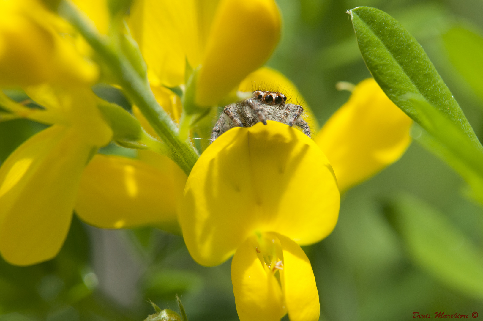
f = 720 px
How far back from the lens is the green leaf located at [404, 67]? I need it in mm. Digits only.
Answer: 53
Tell me how far into the scene the yellow petal located at [257, 191] sits, measured from the camera. I need it in mm. Digits only.
Answer: 54
What's the camera's distance to the yellow flower located at [364, 135]? I need it in mm. Digits only.
Answer: 65
How far does the camera sit from the spot at [356, 111]? I need it in mm. Digits only.
Answer: 65
The spot at [281, 226] — depth? I need it in mm. Digits only.
Answer: 55
